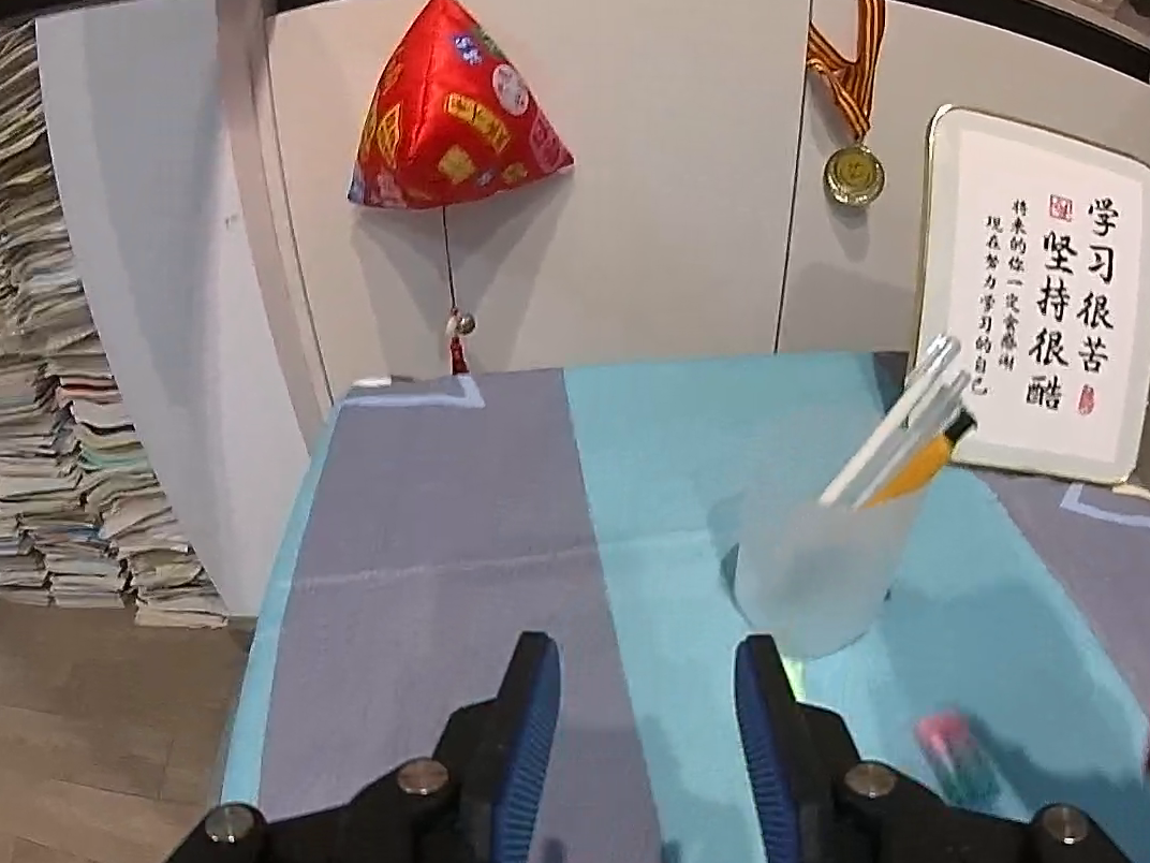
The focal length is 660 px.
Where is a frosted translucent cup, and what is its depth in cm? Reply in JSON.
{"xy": [814, 568], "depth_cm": 25.7}
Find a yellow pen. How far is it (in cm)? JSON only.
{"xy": [928, 457], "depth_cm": 24.6}
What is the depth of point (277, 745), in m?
0.239
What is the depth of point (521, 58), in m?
0.499
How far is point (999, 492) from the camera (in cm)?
39.0
